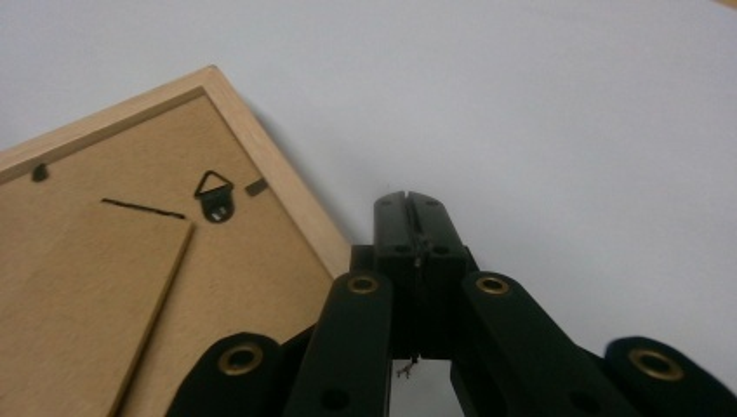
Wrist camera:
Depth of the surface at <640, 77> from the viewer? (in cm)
Around 18.9 cm.
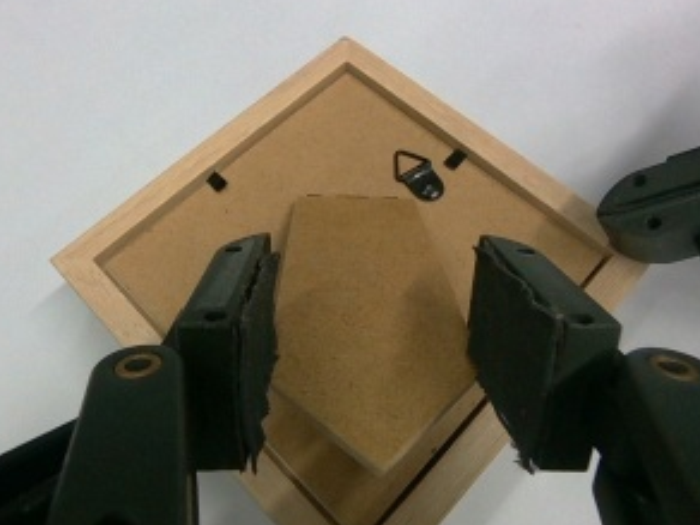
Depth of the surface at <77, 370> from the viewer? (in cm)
Around 16.0 cm.
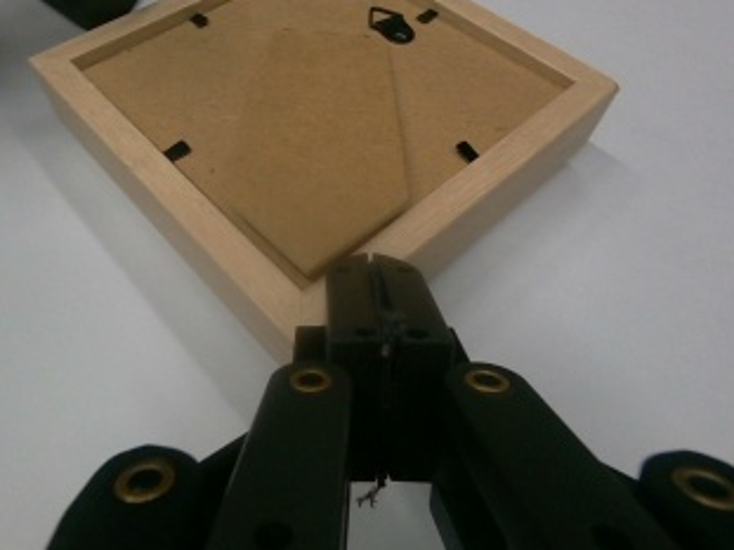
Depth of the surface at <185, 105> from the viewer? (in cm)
Around 13.9 cm.
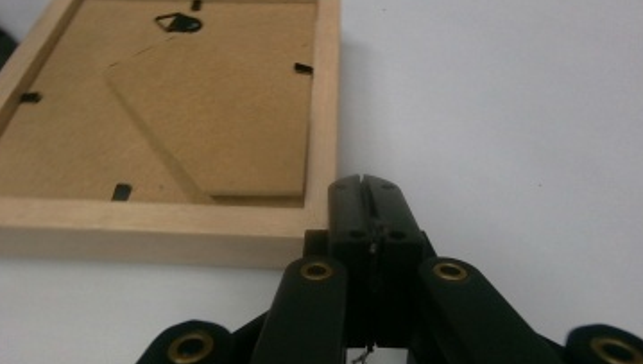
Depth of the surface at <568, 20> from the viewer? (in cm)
Around 20.9 cm.
